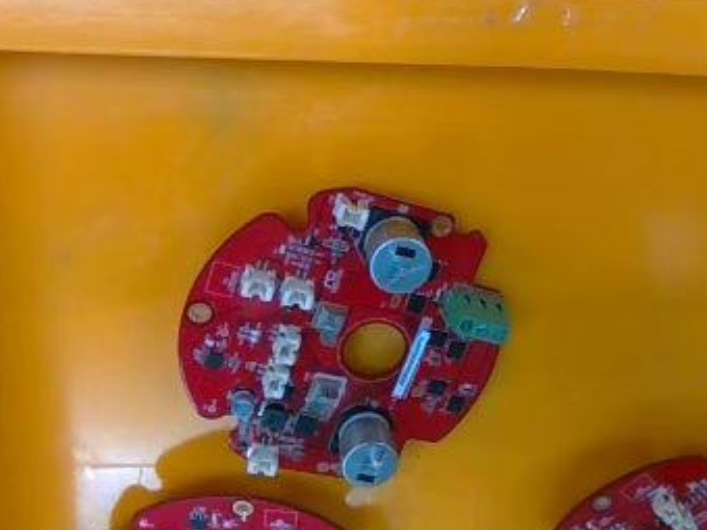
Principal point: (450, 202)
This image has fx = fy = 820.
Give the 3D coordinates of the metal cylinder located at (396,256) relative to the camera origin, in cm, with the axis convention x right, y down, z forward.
(-1.4, 1.4, 20.8)

